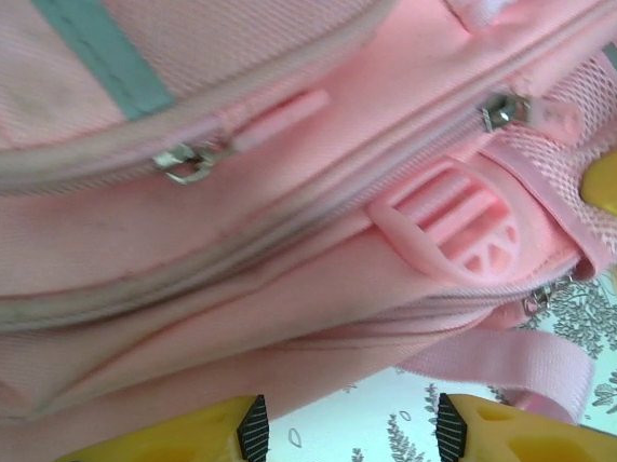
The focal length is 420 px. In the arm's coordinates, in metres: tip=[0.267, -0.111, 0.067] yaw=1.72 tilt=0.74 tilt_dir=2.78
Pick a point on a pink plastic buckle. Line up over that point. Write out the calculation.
Pink plastic buckle: at (444, 220)
Going straight down, the gripper lands at: (298, 391)
Offset right in the picture: about 0.029 m
Offset up in the picture: about 0.048 m
Picture right, in the arm's axes = (cos(yaw), sin(yaw)) = (cos(1.72), sin(1.72)) = (-0.149, 0.989)
Picture up, in the arm's axes = (-sin(yaw), cos(yaw)) = (-0.989, -0.149)
Move = offset right * picture right + offset up * picture up = 0.029 * (-0.149, 0.989) + 0.048 * (-0.989, -0.149) = (-0.052, 0.022) m
New position = tip + move = (0.267, -0.111) + (-0.052, 0.022) = (0.215, -0.089) m
Length of the move = sqrt((-0.052)^2 + 0.022^2) = 0.056 m
Lined up already (within 0.02 m)? 0.056 >= 0.02, so no
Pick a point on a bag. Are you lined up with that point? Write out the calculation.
Bag: at (283, 200)
Going straight down, the gripper lands at: (298, 391)
Offset right in the picture: about -0.015 m
Offset up in the picture: about 0.051 m
Picture right, in the arm's axes = (cos(yaw), sin(yaw)) = (cos(1.72), sin(1.72)) = (-0.149, 0.989)
Picture up, in the arm's axes = (-sin(yaw), cos(yaw)) = (-0.989, -0.149)
Move = offset right * picture right + offset up * picture up = -0.015 * (-0.149, 0.989) + 0.051 * (-0.989, -0.149) = (-0.048, -0.022) m
New position = tip + move = (0.267, -0.111) + (-0.048, -0.022) = (0.219, -0.133) m
Length of the move = sqrt((-0.048)^2 + (-0.022)^2) = 0.053 m
Lined up (within 0.02 m)? 0.053 >= 0.02, so no
